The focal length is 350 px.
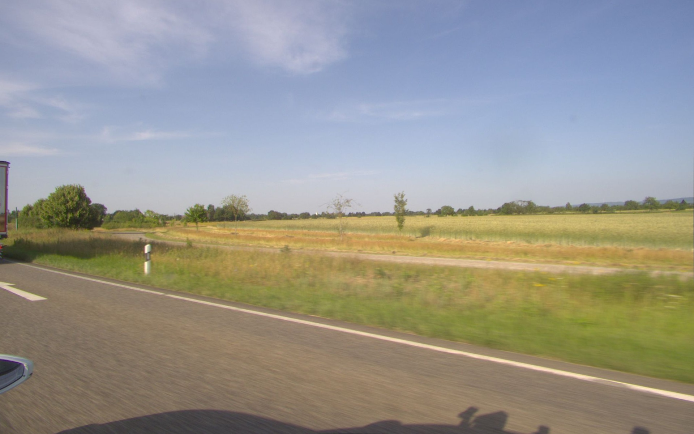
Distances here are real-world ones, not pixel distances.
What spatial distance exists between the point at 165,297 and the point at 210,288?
3.16 feet

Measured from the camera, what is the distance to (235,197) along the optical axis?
36706 mm

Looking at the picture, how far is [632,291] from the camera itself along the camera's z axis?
21.3 feet

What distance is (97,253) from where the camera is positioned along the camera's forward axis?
1677 centimetres

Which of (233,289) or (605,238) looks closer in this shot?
(233,289)

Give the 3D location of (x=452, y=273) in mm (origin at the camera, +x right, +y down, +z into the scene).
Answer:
(3510, 1604, 11836)

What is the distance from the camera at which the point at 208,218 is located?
170 feet

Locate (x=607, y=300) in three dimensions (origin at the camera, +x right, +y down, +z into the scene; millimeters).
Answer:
(5033, 1431, 6863)

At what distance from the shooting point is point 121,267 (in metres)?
11.5

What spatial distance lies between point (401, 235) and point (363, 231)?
294 inches

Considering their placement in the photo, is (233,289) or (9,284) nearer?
(233,289)

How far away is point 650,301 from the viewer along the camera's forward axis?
21.4ft

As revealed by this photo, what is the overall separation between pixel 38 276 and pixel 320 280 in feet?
27.6

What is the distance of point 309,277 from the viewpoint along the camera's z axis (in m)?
10.9

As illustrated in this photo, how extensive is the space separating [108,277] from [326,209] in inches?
701

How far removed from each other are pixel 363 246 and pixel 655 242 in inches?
757

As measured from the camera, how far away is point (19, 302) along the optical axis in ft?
22.9

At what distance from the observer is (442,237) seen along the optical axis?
37565mm

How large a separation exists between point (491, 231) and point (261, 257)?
2573cm

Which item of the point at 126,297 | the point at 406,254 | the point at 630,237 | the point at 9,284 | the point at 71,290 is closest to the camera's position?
the point at 126,297

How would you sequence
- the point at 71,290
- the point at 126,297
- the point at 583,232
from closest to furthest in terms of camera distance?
1. the point at 126,297
2. the point at 71,290
3. the point at 583,232

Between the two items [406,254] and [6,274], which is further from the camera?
[406,254]

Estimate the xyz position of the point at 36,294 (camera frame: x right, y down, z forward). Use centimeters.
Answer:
(-680, 149, 775)
